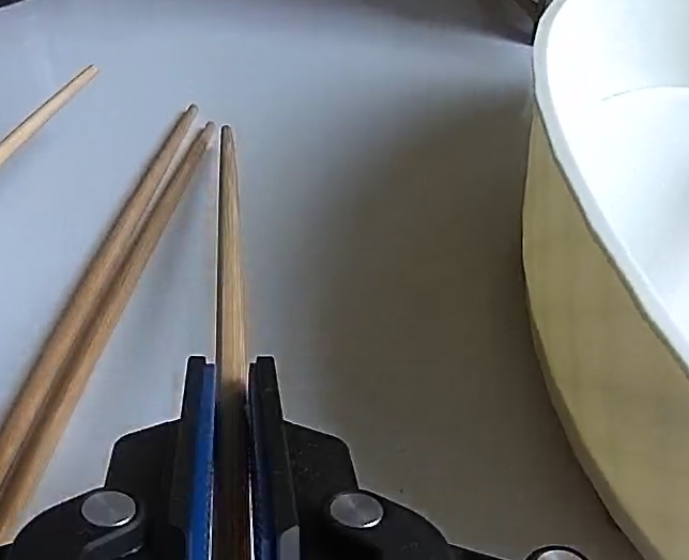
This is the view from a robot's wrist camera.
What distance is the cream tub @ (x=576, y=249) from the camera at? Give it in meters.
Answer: Somewhere near 0.14 meters.
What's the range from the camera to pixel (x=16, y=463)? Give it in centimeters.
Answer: About 16 centimeters from the camera.
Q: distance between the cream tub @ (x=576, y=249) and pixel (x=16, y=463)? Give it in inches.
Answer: That's roughly 6 inches.
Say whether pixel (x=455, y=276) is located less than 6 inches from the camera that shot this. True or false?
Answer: False.
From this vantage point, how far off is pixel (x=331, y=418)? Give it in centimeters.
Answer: About 19 centimeters from the camera.
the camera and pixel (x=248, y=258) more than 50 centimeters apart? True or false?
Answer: False.
